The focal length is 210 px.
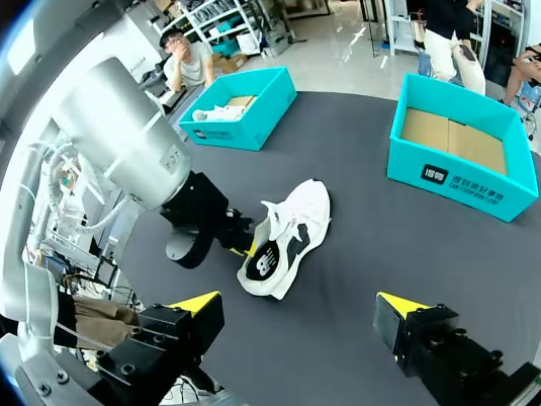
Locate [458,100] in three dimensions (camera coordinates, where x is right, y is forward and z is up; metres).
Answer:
(0.513, 0.372, 0.312)

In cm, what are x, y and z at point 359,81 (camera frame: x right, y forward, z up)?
(89.1, 186.0, 132.3)

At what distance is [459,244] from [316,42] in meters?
3.643

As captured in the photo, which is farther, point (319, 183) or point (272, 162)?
point (272, 162)

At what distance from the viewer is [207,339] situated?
86 mm

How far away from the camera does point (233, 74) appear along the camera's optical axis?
0.785 meters

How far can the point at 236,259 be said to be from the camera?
530 millimetres

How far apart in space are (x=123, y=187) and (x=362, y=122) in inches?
24.38

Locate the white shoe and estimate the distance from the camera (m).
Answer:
[294,223], 0.420 m

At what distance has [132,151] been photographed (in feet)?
0.586

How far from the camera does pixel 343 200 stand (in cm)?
48.2

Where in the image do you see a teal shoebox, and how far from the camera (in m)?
(462, 164), 0.274 m

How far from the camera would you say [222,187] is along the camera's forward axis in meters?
0.669

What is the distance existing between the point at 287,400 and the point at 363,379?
17.7 centimetres

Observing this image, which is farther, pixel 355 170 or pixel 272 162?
pixel 272 162

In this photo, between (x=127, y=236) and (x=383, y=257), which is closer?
(x=383, y=257)

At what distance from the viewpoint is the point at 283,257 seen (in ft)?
1.295

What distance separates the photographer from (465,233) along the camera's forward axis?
319 millimetres

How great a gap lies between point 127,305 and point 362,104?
2.379 metres
